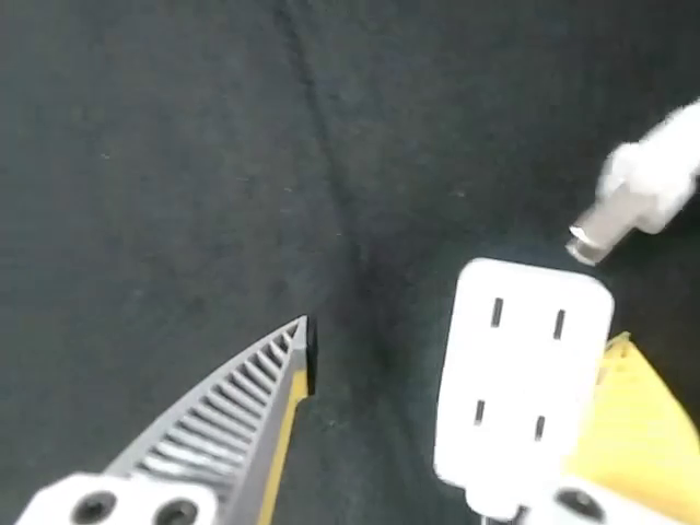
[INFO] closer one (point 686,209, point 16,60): Point 686,209
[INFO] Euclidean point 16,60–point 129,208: 7 cm
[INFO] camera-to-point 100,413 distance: 17 cm
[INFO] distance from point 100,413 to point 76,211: 7 cm
